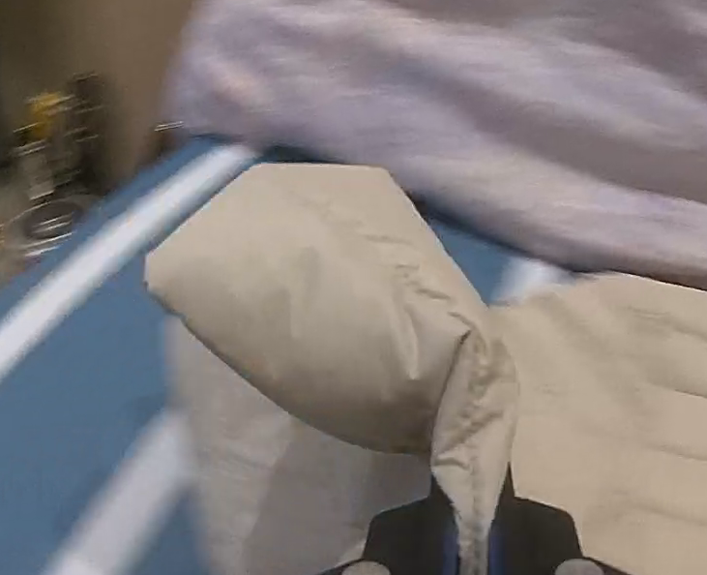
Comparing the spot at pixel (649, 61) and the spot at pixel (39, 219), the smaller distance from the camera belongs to the spot at pixel (649, 61).
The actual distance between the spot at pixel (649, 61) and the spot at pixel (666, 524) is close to 30.9 cm.
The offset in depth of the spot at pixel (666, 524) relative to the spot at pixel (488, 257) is -17.6 cm.
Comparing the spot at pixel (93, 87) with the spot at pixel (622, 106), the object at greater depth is the spot at pixel (93, 87).
